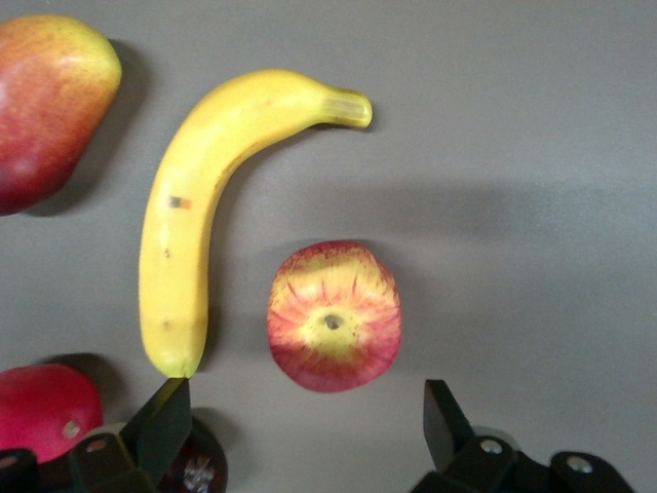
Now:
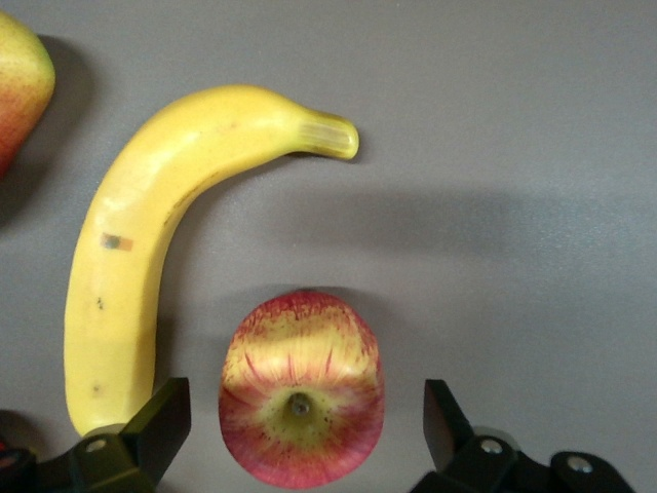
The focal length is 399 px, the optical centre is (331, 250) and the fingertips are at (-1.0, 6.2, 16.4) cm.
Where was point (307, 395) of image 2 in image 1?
[338, 315]
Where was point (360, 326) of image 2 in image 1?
[379, 264]
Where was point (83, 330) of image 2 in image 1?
[154, 275]
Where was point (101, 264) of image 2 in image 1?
[167, 221]
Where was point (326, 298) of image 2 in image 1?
[350, 243]
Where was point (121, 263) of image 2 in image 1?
[183, 219]
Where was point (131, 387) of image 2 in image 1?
[193, 323]
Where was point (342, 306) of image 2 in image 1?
[363, 248]
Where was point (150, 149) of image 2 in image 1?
[202, 125]
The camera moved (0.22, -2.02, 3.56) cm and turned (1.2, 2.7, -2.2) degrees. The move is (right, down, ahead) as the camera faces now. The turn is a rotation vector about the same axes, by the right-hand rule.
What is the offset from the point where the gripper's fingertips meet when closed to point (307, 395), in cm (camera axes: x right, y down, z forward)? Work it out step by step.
In image 1: (338, 315)
Lens distortion: small
Without the rotation = (338, 315) rotated by (-1.2, -2.7, 2.2) degrees = (317, 323)
Shift in y = 323 - 395 = -72 px
Pixels from centre = 323 - 250 = 73 px
Depth = (focal length * move down - pixels from centre * move ahead) / shift = (399 * (-2.02) - 73 * 3.56) / (-72) = (-805.98 - 259.88) / (-72) = -1065.86 / (-72) = 14.8 cm
Right of the camera = (x - centre x) * depth / focal length = (307 - 331) * 14.8 / 399 = -0.9 cm
Down from the camera = (y - centre y) * depth / focal length = (395 - 250) * 14.8 / 399 = 5.4 cm
Offset = (right, down, depth) - fingertips = (-0.9, 5.4, 14.8) - (-1.0, 6.2, 16.4) = (0.1, -0.8, -1.6) cm
Would closing now pinch that exact spot? yes
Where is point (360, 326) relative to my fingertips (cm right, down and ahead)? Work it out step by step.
In image 1: (379, 264)
Lens distortion: small
Without the rotation = (379, 264) rotated by (-1.2, -2.7, 2.2) degrees = (359, 274)
Shift in y = 274 - 326 = -52 px
Pixels from centre = 274 - 250 = 24 px
Depth = (focal length * move down - pixels from centre * move ahead) / shift = (399 * (-2.02) - 24 * 3.56) / (-52) = (-805.98 - 85.44) / (-52) = -891.42 / (-52) = 17.1 cm
Right of the camera = (x - centre x) * depth / focal length = (360 - 331) * 17.1 / 399 = 1.2 cm
Down from the camera = (y - centre y) * depth / focal length = (326 - 250) * 17.1 / 399 = 3.3 cm
Offset = (right, down, depth) - fingertips = (1.2, 3.3, 17.1) - (-1.0, 6.2, 16.4) = (2.2, -2.9, 0.7) cm
Would closing now pinch that exact spot? no
